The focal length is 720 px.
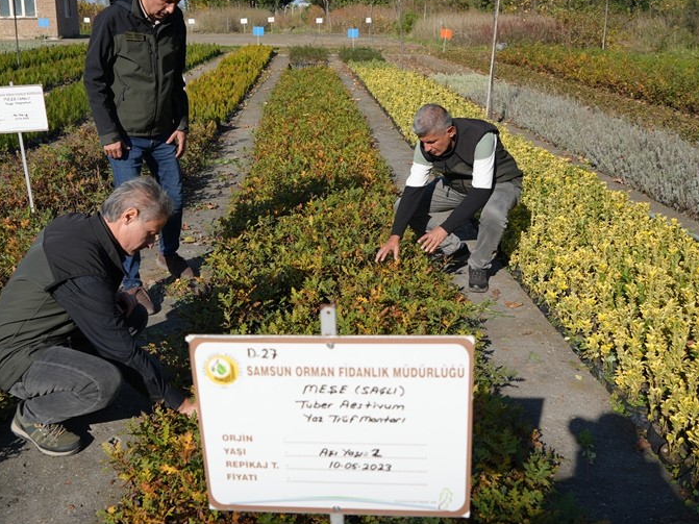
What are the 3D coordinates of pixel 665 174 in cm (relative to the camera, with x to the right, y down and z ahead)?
(362, -101, 859)

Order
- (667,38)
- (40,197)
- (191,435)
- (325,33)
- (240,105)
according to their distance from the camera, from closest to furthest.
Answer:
(191,435) < (40,197) < (240,105) < (667,38) < (325,33)

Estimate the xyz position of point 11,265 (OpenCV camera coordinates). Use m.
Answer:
(-2.31, 0.02, 4.78)

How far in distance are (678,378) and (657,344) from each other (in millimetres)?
281

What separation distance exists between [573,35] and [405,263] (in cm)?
2843

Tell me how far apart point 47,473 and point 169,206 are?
4.45 feet

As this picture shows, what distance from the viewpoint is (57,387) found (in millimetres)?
3189

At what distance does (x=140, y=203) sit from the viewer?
2.99 meters

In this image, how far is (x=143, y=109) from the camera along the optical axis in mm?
4773

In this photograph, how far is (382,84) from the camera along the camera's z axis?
54.9ft

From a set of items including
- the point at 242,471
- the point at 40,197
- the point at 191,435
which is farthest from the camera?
the point at 40,197

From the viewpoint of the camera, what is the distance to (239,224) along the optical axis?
6.14 meters

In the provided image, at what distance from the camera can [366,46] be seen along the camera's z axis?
35495mm

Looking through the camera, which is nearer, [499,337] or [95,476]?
[95,476]

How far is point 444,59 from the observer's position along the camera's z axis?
29017 mm

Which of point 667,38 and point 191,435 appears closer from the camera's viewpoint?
point 191,435

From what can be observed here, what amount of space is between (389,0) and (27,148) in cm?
4352

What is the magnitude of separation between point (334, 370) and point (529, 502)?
1264 mm

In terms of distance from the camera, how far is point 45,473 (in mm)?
3229

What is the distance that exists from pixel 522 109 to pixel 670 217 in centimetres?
693

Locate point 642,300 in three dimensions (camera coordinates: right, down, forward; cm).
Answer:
(175, 23, 448)

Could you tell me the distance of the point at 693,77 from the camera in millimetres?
15343
